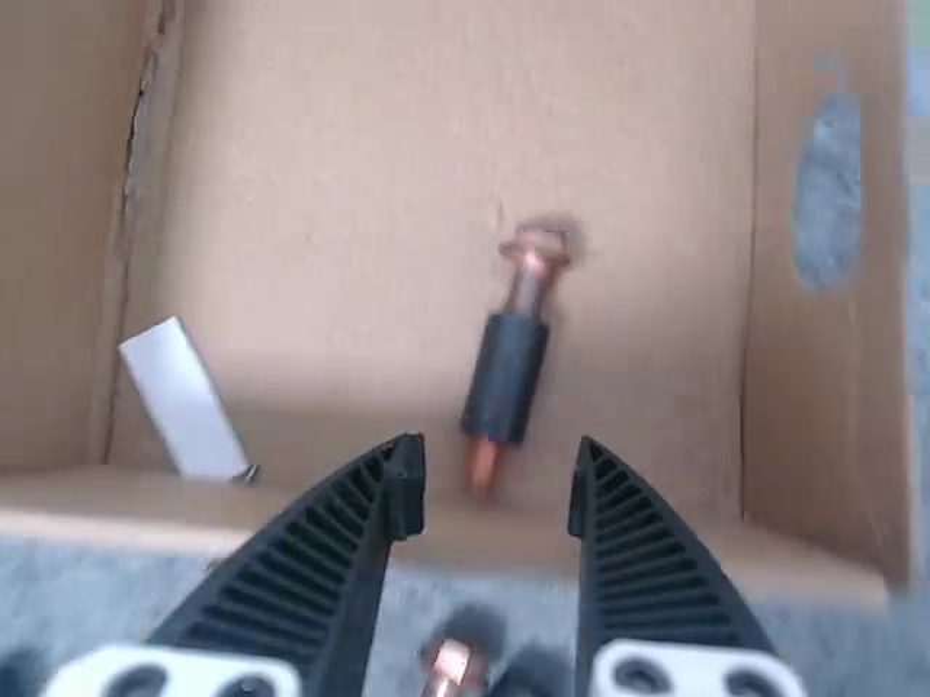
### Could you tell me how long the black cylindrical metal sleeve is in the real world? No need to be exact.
35 millimetres, roughly.

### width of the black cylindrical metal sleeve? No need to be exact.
About 18 millimetres.

